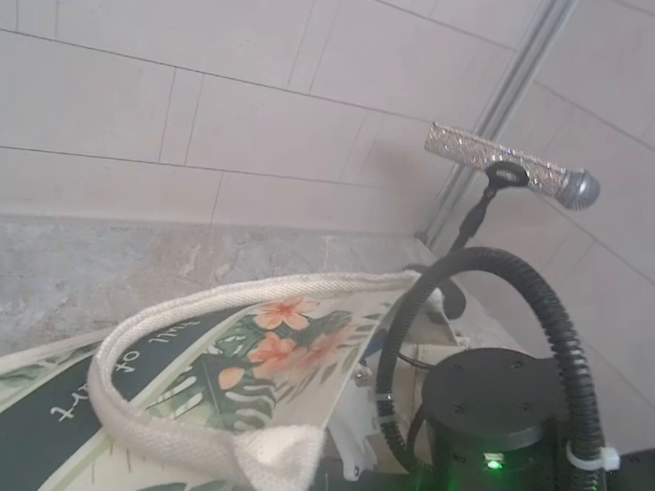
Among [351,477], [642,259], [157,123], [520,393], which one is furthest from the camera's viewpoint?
[642,259]

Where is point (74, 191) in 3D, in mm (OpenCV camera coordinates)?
(-324, -62, 621)

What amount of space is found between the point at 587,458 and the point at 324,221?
2.227 ft

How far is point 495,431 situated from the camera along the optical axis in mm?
205

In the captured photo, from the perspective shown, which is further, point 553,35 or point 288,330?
point 553,35

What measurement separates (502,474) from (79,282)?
18.22 inches

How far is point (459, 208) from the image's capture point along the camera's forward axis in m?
0.95

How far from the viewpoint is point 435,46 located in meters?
0.77

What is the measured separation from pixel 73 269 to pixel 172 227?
0.511 ft

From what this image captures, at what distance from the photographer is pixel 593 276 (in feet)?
2.58

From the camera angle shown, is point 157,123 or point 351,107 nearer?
point 157,123

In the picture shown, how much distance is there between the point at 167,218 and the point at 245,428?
1.767 feet

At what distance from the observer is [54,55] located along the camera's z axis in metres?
0.53

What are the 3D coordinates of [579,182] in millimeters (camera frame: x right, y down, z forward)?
(321, -72, 682)

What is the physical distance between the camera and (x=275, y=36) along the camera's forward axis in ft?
2.10

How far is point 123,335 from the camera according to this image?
0.28 meters

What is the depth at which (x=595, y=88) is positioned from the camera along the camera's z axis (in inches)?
31.14

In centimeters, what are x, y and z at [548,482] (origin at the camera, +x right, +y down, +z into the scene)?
(9.3, 9.5, 21.3)

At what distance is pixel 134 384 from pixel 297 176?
56.1 cm

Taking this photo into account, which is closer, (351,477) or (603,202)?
(351,477)

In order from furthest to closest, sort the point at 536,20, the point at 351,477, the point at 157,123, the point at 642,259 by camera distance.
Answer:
1. the point at 536,20
2. the point at 642,259
3. the point at 157,123
4. the point at 351,477

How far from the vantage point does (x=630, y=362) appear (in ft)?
2.43

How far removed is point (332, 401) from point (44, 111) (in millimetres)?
515
